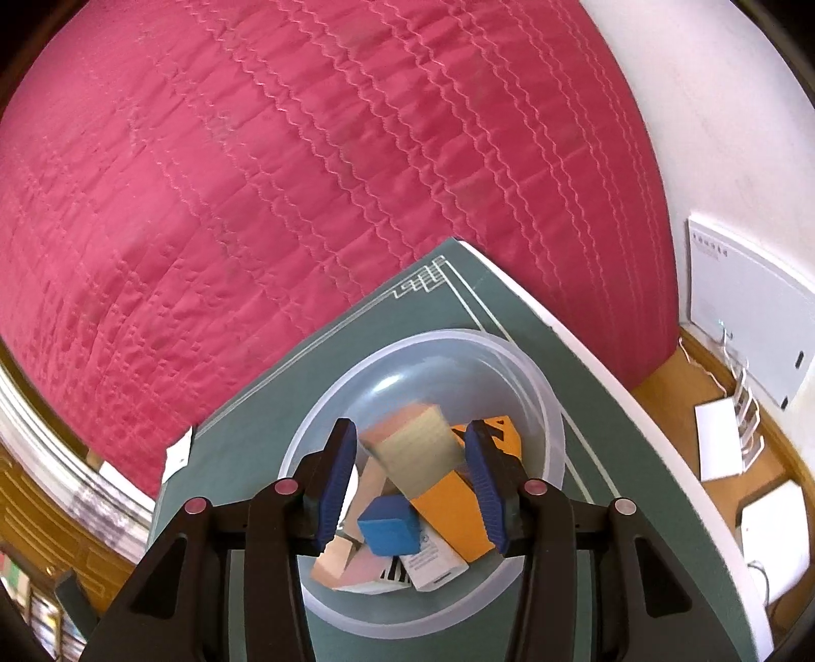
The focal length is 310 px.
which one is more distant the wooden block at [414, 444] or the plain orange block at [448, 506]
(A) the plain orange block
(B) the wooden block
Answer: A
need distance the wooden block at [414, 444] to the plain orange block at [448, 506]
(A) 0.6 inches
(B) 4.7 inches
(C) 2.4 inches
(D) 1.2 inches
Answer: C
Jaw opening for the wooden block at [414, 444]?
Answer: 1.2 inches.
